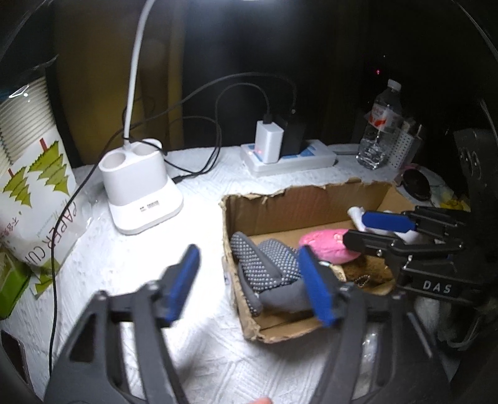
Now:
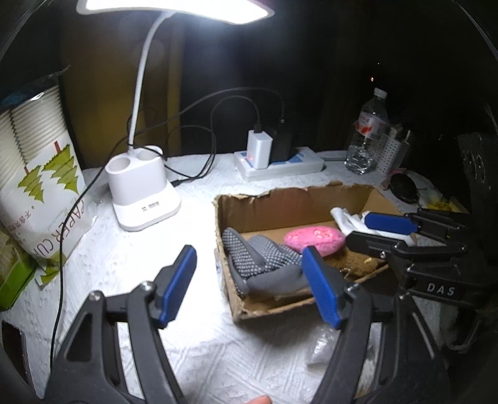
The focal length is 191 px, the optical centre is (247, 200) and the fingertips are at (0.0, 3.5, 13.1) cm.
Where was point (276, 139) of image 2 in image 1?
[287, 130]
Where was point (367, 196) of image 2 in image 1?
[384, 194]
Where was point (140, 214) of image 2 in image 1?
[138, 216]
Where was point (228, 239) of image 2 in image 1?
[238, 245]
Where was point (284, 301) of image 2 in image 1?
[301, 314]
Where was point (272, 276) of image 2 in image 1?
[289, 290]
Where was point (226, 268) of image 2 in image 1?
[236, 280]
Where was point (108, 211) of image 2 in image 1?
[104, 212]
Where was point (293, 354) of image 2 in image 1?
[307, 370]
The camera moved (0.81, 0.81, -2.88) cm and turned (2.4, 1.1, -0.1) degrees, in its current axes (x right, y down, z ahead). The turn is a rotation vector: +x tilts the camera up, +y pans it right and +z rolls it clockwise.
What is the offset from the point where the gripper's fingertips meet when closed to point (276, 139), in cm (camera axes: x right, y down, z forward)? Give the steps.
In image 1: (287, 130)
Lens distortion: small
With the camera's turn undone = (287, 130) rotated by (-2.4, -1.1, 0.1) degrees = (283, 139)
Parallax in x = 283 - 276 = 7 px, too small to triangulate
Depth ~ 32.4 cm
Right of the camera ~ 5.2 cm
Down from the camera ~ -10.8 cm
Offset = (right, down, depth) - fingertips = (5.2, -10.8, 32.4) - (0.0, 3.5, 13.1) = (5.2, -14.3, 19.3) cm
Between the fingers? no
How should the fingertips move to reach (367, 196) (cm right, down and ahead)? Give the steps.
In image 1: (384, 194)
Lens distortion: too large to triangulate
Depth ~ 27.7 cm
Right of the camera ~ 20.3 cm
Down from the camera ~ -0.7 cm
Offset = (right, down, depth) - fingertips = (20.3, -0.7, 27.7) - (0.0, 3.5, 13.1) = (20.3, -4.2, 14.6) cm
Between the fingers? no
